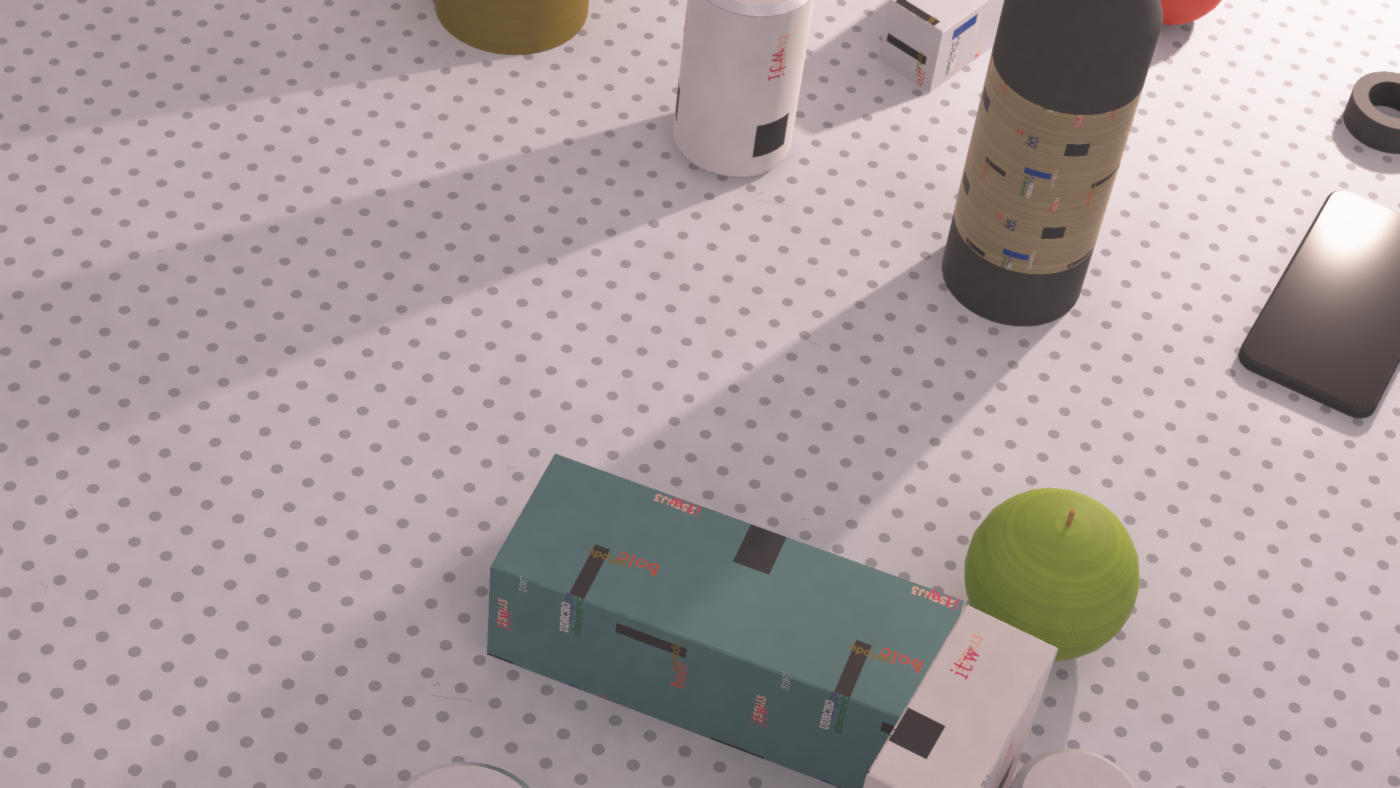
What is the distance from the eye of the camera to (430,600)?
1093 millimetres

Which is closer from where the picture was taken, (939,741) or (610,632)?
(939,741)

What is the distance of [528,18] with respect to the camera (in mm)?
1329

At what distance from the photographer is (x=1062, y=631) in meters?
1.056

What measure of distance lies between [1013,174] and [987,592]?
0.225 meters

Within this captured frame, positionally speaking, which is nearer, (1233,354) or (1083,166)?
(1083,166)

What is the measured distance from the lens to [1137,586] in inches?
42.34

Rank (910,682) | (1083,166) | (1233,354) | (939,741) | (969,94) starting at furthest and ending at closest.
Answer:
(969,94) → (1233,354) → (1083,166) → (910,682) → (939,741)

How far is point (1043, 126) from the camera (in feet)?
3.736

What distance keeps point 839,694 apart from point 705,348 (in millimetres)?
269

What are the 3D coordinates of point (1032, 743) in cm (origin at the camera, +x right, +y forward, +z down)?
(15.1, 107.1, 15.9)

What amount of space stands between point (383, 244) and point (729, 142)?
0.637 ft

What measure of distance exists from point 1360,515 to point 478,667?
448mm

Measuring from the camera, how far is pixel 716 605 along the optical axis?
102.1 cm

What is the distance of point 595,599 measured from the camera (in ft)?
3.339

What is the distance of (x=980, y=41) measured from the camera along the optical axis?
1.372m

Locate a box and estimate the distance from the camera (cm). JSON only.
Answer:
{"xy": [712, 622], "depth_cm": 101.5}

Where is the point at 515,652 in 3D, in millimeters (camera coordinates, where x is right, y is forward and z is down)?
(-83, 1065, 117)
